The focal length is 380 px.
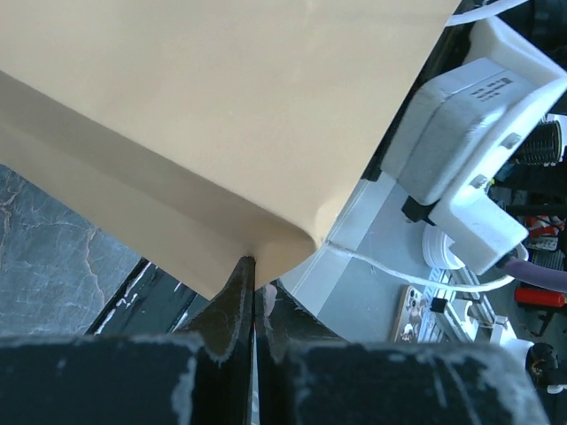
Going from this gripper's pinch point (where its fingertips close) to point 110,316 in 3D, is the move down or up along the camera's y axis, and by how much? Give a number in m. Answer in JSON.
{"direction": "down", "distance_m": 0.071}

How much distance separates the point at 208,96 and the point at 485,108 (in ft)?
0.285

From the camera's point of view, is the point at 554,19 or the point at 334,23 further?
the point at 554,19

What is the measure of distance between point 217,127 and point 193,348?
9.4 centimetres

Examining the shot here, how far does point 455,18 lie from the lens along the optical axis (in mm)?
151

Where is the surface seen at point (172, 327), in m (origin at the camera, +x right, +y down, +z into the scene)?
(-0.106, 0.109, 0.358)

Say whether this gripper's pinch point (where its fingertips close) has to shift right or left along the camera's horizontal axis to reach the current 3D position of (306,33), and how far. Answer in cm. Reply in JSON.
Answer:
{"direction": "right", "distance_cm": 1.9}

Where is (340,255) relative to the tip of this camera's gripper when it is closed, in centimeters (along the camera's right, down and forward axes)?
(9.1, 4.1, 39.6)

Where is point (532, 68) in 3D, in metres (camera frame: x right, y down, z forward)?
(0.084, -0.049, 0.134)

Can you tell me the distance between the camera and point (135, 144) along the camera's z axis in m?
0.119

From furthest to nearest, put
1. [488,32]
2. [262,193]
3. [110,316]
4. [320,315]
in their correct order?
[320,315]
[110,316]
[488,32]
[262,193]

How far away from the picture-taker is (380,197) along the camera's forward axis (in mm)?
619

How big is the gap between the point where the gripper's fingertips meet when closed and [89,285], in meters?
0.223

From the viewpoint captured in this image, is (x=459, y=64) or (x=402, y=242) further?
(x=402, y=242)

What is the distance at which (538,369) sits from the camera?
33.25 inches

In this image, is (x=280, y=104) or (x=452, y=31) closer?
(x=280, y=104)

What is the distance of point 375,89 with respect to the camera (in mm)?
127

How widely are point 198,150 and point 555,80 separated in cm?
11.8

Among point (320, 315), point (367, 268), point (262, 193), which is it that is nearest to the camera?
point (262, 193)

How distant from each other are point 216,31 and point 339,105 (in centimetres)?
5.0

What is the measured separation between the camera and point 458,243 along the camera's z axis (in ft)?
0.495

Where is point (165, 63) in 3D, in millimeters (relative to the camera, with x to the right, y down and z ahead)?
(-40, -50, 125)

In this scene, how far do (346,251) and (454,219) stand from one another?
0.393 metres

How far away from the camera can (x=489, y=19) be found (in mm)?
153

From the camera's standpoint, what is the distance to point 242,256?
13.5 centimetres

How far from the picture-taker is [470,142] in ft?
0.409
